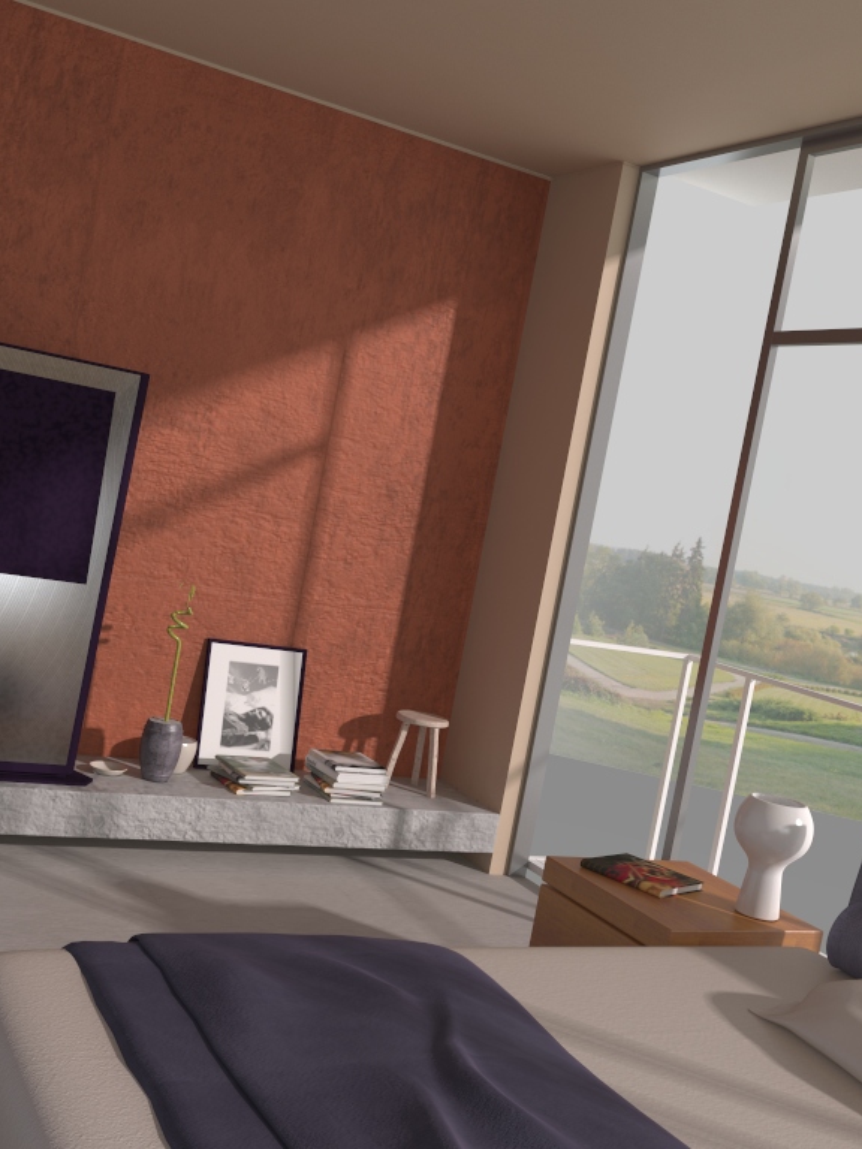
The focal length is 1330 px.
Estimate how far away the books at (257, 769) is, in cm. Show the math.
Endpoints: (216, 756), (297, 779)
Physical span ≈ 35.4 cm
Span in pixels = √((297 - 216)² + (779 - 756)²) = 84 px
Depth = focal length × physical span / span in pixels = 1330 × 35.4 / 84 = 560.5 cm
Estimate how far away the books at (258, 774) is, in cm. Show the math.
Endpoints: (218, 767), (299, 778)
Physical span ≈ 33.6 cm
Span in pixels = √((299 - 218)² + (778 - 767)²) = 82 px
Depth = focal length × physical span / span in pixels = 1330 × 33.6 / 82 = 545.0 cm
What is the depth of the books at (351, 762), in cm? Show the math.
Endpoints: (307, 755), (385, 768)
Physical span ≈ 34.3 cm
Span in pixels = √((385 - 307)² + (768 - 755)²) = 79 px
Depth = focal length × physical span / span in pixels = 1330 × 34.3 / 79 = 577.5 cm
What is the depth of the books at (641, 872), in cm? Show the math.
Endpoints: (580, 862), (702, 884)
Physical span ≈ 37.3 cm
Span in pixels = √((702 - 580)² + (884 - 862)²) = 124 px
Depth = focal length × physical span / span in pixels = 1330 × 37.3 / 124 = 400.1 cm
